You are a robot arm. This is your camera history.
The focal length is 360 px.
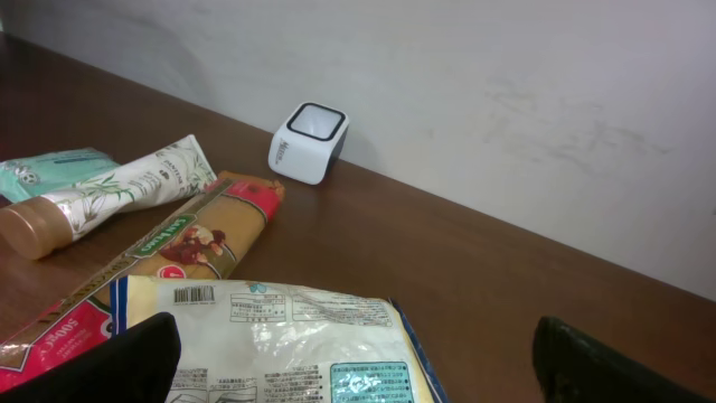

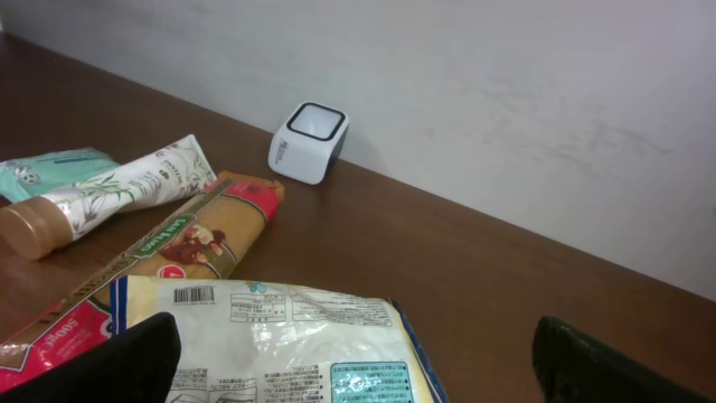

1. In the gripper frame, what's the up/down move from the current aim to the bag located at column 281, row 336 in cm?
12.4 down
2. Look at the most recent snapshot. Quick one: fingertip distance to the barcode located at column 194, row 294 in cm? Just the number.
19.1
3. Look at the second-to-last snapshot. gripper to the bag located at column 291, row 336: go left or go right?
left
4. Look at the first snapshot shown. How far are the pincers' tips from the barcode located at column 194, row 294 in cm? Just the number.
19.1
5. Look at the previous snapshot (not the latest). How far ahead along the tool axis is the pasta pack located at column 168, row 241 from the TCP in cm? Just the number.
19.8
